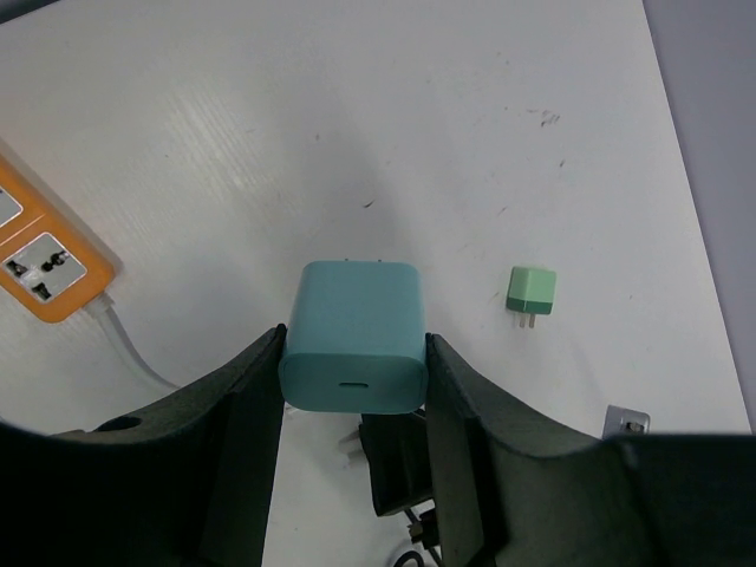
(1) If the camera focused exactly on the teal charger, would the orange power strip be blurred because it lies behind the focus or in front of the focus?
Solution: behind the focus
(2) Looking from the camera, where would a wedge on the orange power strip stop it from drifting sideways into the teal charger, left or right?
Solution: right
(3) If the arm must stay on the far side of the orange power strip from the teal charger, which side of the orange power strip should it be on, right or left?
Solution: left
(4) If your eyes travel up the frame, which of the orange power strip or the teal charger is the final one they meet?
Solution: the orange power strip
